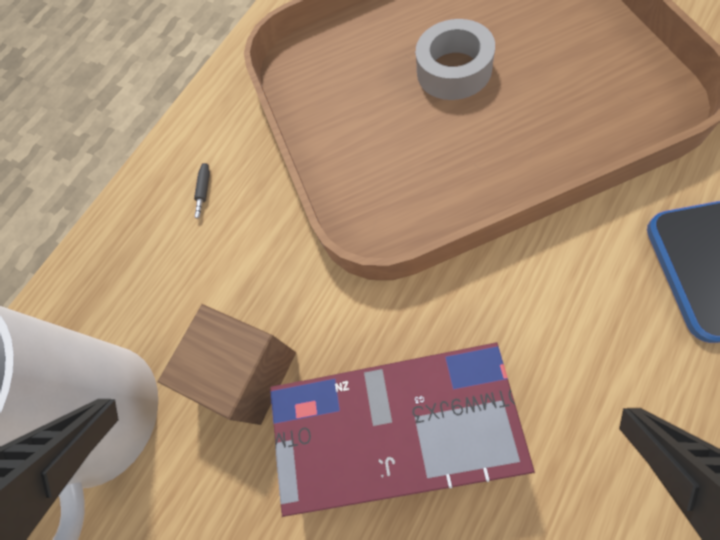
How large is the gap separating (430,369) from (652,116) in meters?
0.208

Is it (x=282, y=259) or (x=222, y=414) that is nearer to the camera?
(x=222, y=414)

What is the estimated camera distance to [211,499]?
23.7cm

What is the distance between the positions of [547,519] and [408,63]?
28.5cm

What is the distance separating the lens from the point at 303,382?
0.218 m

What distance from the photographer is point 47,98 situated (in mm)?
1691

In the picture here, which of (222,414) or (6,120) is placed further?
(6,120)

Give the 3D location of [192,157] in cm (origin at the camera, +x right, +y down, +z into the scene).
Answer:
(-11.7, -7.9, 32.3)

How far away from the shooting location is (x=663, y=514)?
205 millimetres

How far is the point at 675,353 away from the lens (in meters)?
0.228

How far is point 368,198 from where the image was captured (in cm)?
28.5

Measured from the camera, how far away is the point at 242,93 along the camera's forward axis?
13.30 inches

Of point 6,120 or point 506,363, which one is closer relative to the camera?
point 506,363

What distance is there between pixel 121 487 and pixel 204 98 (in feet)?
0.859

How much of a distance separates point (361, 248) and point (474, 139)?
0.100 m

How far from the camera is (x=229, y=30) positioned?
1.674 meters

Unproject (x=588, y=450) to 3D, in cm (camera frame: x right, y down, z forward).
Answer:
(10.9, 8.6, 21.9)
